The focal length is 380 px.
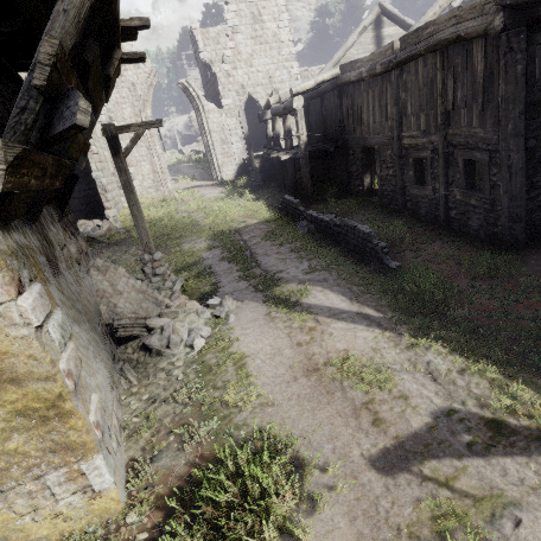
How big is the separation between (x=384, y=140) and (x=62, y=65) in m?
12.7

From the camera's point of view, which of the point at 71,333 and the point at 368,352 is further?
the point at 368,352

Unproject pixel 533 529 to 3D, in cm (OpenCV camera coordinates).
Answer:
(262, 258, 351)

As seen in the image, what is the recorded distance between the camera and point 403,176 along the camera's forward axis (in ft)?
45.4

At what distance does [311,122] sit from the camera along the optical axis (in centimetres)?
2186

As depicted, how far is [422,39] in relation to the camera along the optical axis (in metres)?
11.4

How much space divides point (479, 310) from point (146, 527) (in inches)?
271

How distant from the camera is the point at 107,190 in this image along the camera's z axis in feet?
71.3

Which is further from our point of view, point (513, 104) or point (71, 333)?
point (513, 104)

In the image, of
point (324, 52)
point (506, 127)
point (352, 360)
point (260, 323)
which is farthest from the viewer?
point (324, 52)

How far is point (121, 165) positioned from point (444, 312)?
8.94 m

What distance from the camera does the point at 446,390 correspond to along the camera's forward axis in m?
5.46

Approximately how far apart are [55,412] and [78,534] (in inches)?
67.4

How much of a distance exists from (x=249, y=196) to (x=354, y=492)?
1722 cm

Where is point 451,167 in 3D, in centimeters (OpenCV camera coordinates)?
(552, -310, 1136)

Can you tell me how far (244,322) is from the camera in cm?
863

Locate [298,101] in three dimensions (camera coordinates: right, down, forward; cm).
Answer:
(130, -748, 1718)

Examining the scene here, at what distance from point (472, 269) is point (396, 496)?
21.1 ft

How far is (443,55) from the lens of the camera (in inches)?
419

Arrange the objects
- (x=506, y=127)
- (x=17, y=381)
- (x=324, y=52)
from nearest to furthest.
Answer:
1. (x=17, y=381)
2. (x=506, y=127)
3. (x=324, y=52)

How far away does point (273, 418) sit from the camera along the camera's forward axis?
5.41 metres

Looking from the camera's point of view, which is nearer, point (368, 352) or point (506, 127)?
point (368, 352)

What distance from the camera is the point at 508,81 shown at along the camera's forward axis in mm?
8724
